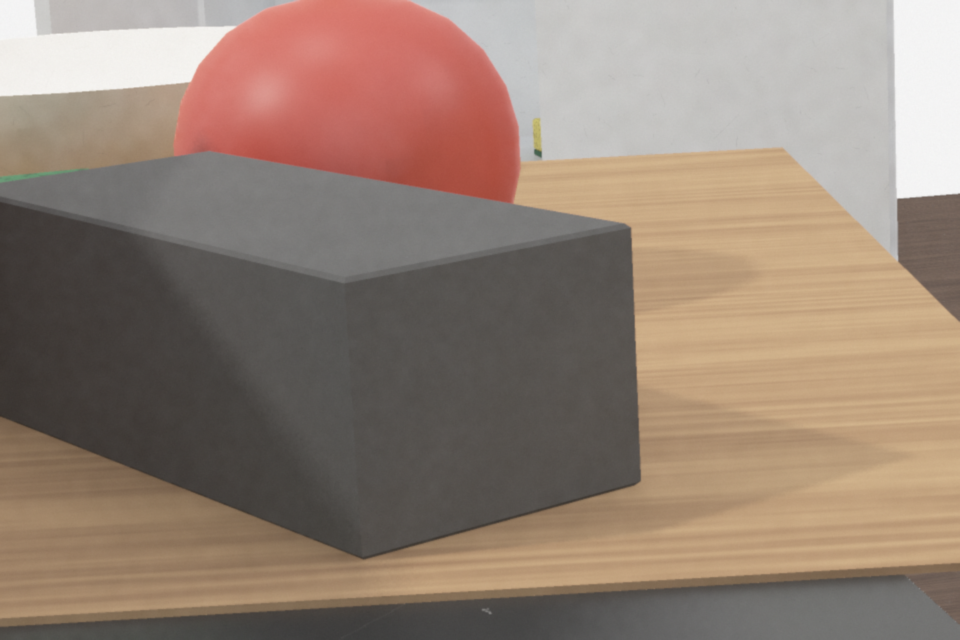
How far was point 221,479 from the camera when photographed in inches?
16.78

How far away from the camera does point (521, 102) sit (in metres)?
2.674

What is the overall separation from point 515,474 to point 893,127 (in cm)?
195.6

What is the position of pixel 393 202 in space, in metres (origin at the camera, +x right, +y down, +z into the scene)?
(-0.016, -0.022, 0.450)

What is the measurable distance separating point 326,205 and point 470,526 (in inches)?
3.00

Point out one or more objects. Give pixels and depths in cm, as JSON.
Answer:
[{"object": "box", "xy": [322, 343], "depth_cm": 39.1}]

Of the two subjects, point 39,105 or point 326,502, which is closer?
point 326,502

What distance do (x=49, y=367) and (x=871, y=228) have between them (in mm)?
1909

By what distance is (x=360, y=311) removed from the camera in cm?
38.6

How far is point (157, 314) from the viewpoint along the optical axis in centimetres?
43.5

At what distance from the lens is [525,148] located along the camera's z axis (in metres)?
2.596

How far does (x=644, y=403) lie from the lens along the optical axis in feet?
1.582

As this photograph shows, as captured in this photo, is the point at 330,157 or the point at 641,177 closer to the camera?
the point at 330,157

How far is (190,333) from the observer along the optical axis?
426 mm

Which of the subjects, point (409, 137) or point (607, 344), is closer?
point (607, 344)

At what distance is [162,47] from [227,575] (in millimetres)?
457

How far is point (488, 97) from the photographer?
552 mm

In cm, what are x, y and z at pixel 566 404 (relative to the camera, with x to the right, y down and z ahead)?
(1.5, 1.4, 41.4)
